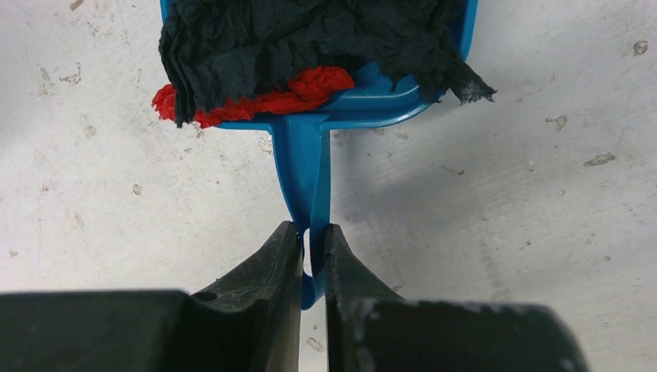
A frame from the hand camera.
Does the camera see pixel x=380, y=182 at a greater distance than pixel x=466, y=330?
yes
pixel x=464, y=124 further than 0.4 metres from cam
no
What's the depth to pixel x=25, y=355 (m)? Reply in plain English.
I'd say 0.030 metres.
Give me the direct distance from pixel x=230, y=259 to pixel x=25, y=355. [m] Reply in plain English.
About 0.189 metres.
